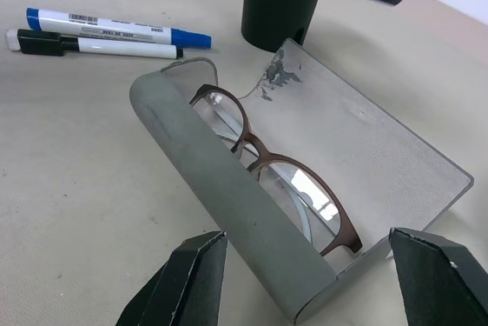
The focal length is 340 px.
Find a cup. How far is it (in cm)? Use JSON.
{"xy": [277, 16], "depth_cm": 27.8}
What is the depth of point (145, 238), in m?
0.148
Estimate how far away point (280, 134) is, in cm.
21.4
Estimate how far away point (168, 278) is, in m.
0.071
